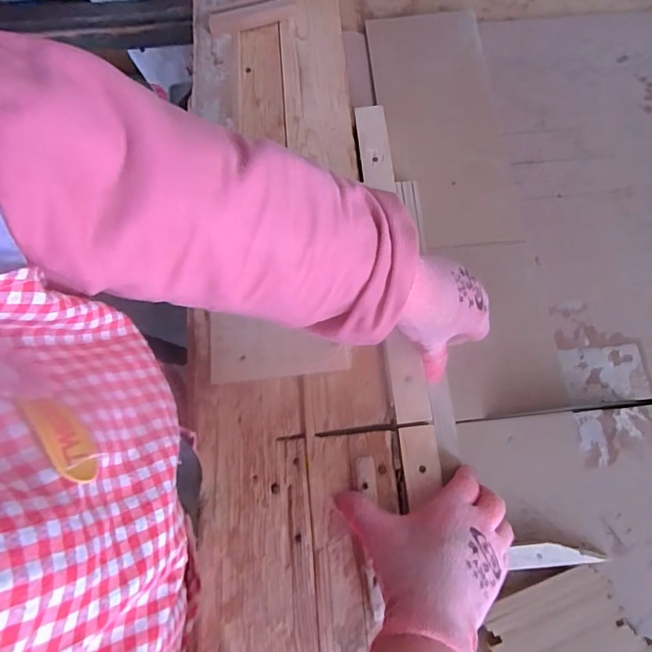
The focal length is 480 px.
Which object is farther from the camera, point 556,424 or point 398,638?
point 556,424

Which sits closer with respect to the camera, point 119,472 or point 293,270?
point 119,472

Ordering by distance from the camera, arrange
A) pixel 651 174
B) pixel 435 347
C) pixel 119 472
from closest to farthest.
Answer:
pixel 119 472
pixel 435 347
pixel 651 174

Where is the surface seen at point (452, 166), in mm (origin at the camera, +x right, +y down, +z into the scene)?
(144, -181, 523)

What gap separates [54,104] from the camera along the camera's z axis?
0.198 m

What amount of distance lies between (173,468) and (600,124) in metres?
0.583

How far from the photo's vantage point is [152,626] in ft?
0.707

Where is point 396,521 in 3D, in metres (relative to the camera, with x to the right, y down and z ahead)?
(0.053, 0.143, 0.361)

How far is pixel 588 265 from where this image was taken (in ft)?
1.615

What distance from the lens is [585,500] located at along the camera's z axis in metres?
0.433

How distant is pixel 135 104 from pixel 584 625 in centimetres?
48.6

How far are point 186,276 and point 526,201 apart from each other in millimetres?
406

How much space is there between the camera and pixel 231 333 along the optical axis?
46.5 centimetres

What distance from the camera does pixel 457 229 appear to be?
505 millimetres

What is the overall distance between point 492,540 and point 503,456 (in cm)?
10.7

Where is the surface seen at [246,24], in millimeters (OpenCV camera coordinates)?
(-93, -355, 553)

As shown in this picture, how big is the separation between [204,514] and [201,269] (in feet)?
0.828

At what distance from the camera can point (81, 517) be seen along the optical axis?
0.575 ft

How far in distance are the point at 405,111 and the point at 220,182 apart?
1.201 feet

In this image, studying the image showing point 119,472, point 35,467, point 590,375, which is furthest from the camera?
point 590,375

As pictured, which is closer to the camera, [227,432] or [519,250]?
[227,432]

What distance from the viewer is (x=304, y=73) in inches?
20.84

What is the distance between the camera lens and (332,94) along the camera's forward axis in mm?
526
